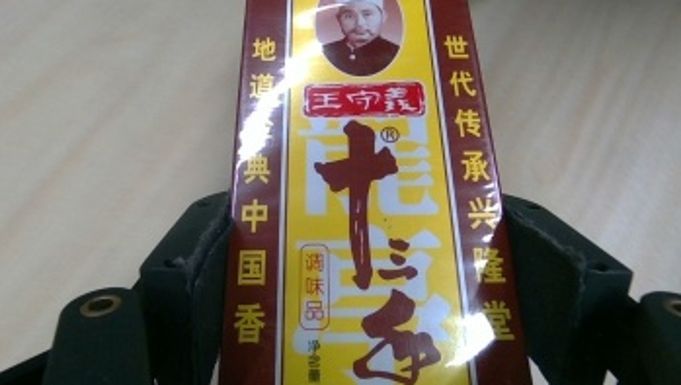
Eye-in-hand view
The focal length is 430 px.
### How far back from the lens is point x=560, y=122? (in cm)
Around 15.4 centimetres.

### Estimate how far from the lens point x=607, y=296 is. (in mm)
It's 66 millimetres away.

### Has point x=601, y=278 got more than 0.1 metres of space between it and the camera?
nope

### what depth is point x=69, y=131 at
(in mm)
Somewhere near 158 millimetres.

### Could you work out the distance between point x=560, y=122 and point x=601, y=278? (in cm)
Estimated: 10.4 centimetres.

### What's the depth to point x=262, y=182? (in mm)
Close to 85 millimetres.

